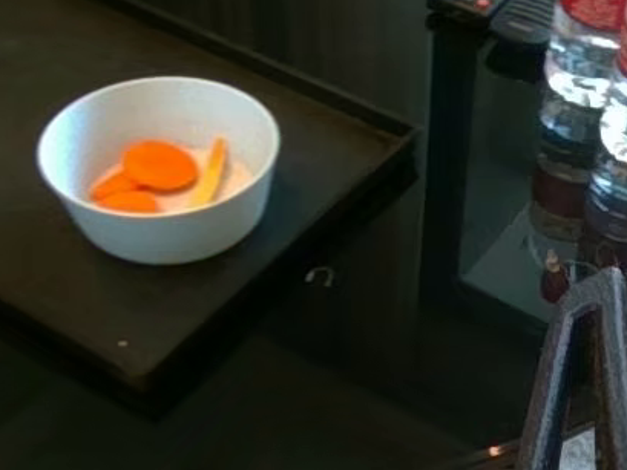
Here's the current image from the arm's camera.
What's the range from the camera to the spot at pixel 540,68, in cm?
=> 71.5
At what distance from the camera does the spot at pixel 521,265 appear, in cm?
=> 56.4
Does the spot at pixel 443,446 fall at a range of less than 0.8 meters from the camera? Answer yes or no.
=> yes
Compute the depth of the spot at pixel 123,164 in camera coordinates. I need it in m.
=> 0.618
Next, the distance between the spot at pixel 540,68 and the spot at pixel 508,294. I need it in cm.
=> 23.5
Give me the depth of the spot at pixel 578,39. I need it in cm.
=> 64.3
